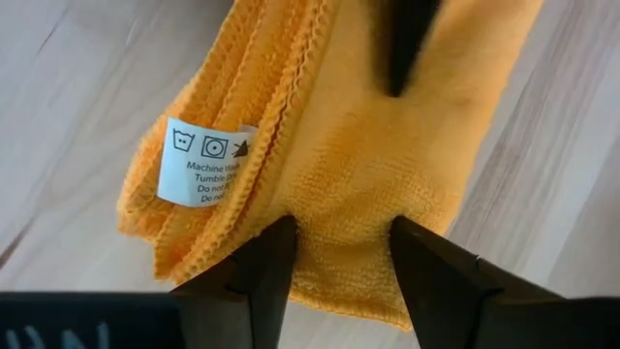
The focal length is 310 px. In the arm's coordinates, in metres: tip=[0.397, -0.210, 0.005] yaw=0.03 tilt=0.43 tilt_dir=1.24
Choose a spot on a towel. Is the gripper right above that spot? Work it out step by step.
Towel: at (360, 159)
Where the gripper would land: (341, 232)
Offset right in the picture ~ 0.005 m
Offset up in the picture ~ 0.025 m
Picture right, in the arm's axes = (cos(yaw), sin(yaw)) = (cos(0.03), sin(0.03)) = (1.000, 0.030)
Picture up, in the arm's axes = (-sin(yaw), cos(yaw)) = (-0.030, 1.000)
Move = offset right * picture right + offset up * picture up = 0.005 * (1.000, 0.030) + 0.025 * (-0.030, 1.000) = (0.004, 0.025) m
Goal = tip + move = (0.397, -0.210) + (0.004, 0.025) = (0.401, -0.185) m
Distance to move = sqrt(0.004**2 + 0.025**2) = 0.025 m
Lined up (within 0.02 m)? 0.025 >= 0.02, so no
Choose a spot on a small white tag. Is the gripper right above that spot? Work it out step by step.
Small white tag: at (205, 151)
Where the gripper would land: (341, 232)
Offset right in the picture ~ -0.043 m
Offset up in the picture ~ 0.025 m
Picture right, in the arm's axes = (cos(yaw), sin(yaw)) = (cos(0.03), sin(0.03)) = (1.000, 0.030)
Picture up, in the arm's axes = (-sin(yaw), cos(yaw)) = (-0.030, 1.000)
Move = offset right * picture right + offset up * picture up = -0.043 * (1.000, 0.030) + 0.025 * (-0.030, 1.000) = (-0.044, 0.024) m
Goal = tip + move = (0.397, -0.210) + (-0.044, 0.024) = (0.353, -0.186) m
Distance to move = sqrt((-0.044)**2 + 0.024**2) = 0.050 m
Lined up (within 0.02 m)? 0.050 >= 0.02, so no
